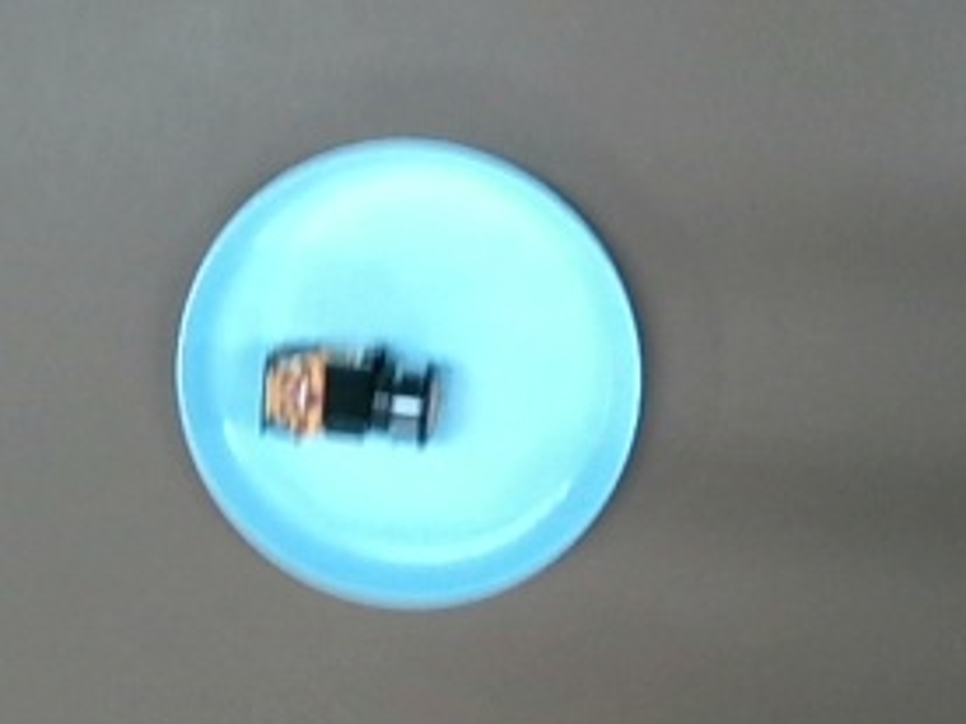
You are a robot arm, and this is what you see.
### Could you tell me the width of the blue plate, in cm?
~18.6 cm

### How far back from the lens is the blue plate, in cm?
~53.8 cm

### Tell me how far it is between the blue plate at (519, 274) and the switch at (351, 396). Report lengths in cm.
~8.2 cm

